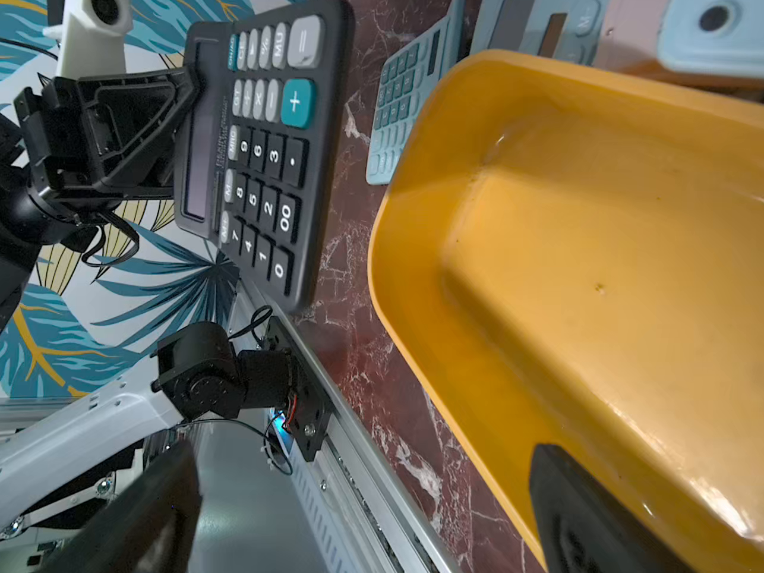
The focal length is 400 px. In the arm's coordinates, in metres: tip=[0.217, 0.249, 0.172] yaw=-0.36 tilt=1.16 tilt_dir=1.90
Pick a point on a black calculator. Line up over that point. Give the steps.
Black calculator: pixel (258, 135)
Going straight down, the gripper lands at: (658, 428)
Offset right in the picture ≈ -0.076 m
Offset up in the picture ≈ 0.120 m
Picture right, in the arm's axes = (cos(yaw), sin(yaw)) = (cos(-0.36), sin(-0.36)) = (0.936, -0.352)
Picture up, in the arm's axes = (-sin(yaw), cos(yaw)) = (0.352, 0.936)
Move = offset right · picture right + offset up · picture up = -0.076 · (0.936, -0.352) + 0.120 · (0.352, 0.936) = (-0.029, 0.139) m
Target = tip + move = (0.217, 0.249) + (-0.029, 0.139) = (0.188, 0.388) m
Distance to move = √((-0.029)² + 0.139²) = 0.142 m
Lined up before the move (within 0.02 m)? 0.142 ≥ 0.02, so no
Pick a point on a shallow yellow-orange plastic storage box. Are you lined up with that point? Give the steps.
Shallow yellow-orange plastic storage box: pixel (657, 261)
Going straight down, the gripper lands at: (658, 428)
Offset right in the picture ≈ 0.015 m
Offset up in the picture ≈ 0.069 m
Picture right, in the arm's axes = (cos(yaw), sin(yaw)) = (cos(-0.36), sin(-0.36)) = (0.936, -0.352)
Picture up, in the arm's axes = (-sin(yaw), cos(yaw)) = (0.352, 0.936)
Move = offset right · picture right + offset up · picture up = 0.015 · (0.936, -0.352) + 0.069 · (0.352, 0.936) = (0.038, 0.059) m
Target = tip + move = (0.217, 0.249) + (0.038, 0.059) = (0.255, 0.308) m
Distance to move = √(0.038² + 0.059²) = 0.070 m
Lined up (within 0.02 m)? 0.070 ≥ 0.02, so no
